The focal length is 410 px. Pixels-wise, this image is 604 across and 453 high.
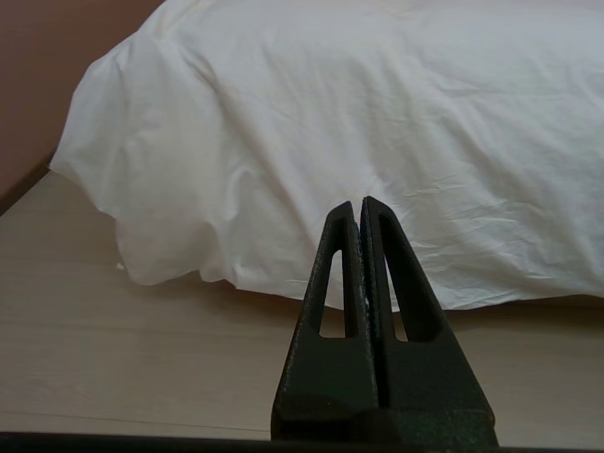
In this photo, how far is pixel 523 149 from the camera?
1.813ft

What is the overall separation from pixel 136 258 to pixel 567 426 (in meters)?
0.836

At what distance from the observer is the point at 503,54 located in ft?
1.804

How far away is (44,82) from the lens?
138.1 cm

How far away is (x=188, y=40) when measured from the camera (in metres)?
0.610

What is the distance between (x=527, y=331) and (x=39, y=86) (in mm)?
1567

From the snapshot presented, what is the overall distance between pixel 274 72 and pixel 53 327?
2.428 ft

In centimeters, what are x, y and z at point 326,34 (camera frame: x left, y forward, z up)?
(-3.5, 57.5, 26.8)

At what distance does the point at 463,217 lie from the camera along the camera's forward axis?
0.596 m

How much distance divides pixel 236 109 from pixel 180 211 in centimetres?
18.7

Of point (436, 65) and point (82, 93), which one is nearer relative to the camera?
point (436, 65)

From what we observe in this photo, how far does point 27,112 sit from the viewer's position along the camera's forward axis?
1.321 metres

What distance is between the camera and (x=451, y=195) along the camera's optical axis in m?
0.586

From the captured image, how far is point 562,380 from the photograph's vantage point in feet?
2.483

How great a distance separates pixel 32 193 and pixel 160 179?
91.2 cm

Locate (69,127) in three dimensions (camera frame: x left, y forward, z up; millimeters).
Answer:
(354, 647, 151)

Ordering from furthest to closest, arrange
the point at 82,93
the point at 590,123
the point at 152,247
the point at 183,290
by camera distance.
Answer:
1. the point at 183,290
2. the point at 152,247
3. the point at 82,93
4. the point at 590,123

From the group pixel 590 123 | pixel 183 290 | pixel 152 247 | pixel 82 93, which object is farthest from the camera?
pixel 183 290

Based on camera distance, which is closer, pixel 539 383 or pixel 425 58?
pixel 425 58

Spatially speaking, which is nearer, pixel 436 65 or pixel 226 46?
pixel 436 65

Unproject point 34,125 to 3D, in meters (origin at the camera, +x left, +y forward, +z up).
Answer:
(0.848, 1.352, 0.321)

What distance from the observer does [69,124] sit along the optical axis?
0.646 metres

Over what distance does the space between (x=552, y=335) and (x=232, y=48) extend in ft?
2.705
